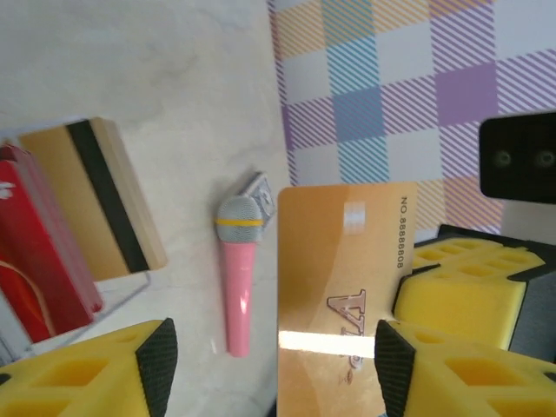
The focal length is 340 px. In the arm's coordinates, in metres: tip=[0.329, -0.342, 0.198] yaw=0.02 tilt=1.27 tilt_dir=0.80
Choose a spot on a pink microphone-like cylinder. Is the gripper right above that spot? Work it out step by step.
Pink microphone-like cylinder: at (240, 217)
Where the gripper would land: (7, 329)
Offset right in the picture ~ 0.216 m
Offset up in the picture ~ 0.101 m
Picture right, in the arm's axes = (cos(yaw), sin(yaw)) = (cos(0.02), sin(0.02)) = (1.000, 0.020)
Picture up, in the arm's axes = (-sin(yaw), cos(yaw)) = (-0.020, 1.000)
Move = offset right * picture right + offset up * picture up = 0.216 * (1.000, 0.020) + 0.101 * (-0.020, 1.000) = (0.214, 0.105) m
New position = tip + move = (0.329, -0.342) + (0.214, 0.105) = (0.543, -0.237) m
Length of the move = sqrt(0.214**2 + 0.105**2) = 0.238 m
Lined up (within 0.02 m)? 0.238 >= 0.02, so no
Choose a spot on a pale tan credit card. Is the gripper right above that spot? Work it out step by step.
Pale tan credit card: at (346, 234)
Where the gripper would land: (7, 329)
Offset right in the picture ~ 0.015 m
Offset up in the picture ~ 0.030 m
Picture right, in the arm's axes = (cos(yaw), sin(yaw)) = (cos(0.02), sin(0.02)) = (1.000, 0.020)
Picture up, in the arm's axes = (-sin(yaw), cos(yaw)) = (-0.020, 1.000)
Move = offset right * picture right + offset up * picture up = 0.015 * (1.000, 0.020) + 0.030 * (-0.020, 1.000) = (0.014, 0.030) m
New position = tip + move = (0.329, -0.342) + (0.014, 0.030) = (0.343, -0.312) m
Length of the move = sqrt(0.014**2 + 0.030**2) = 0.033 m
Lined up (within 0.02 m)? 0.033 >= 0.02, so no
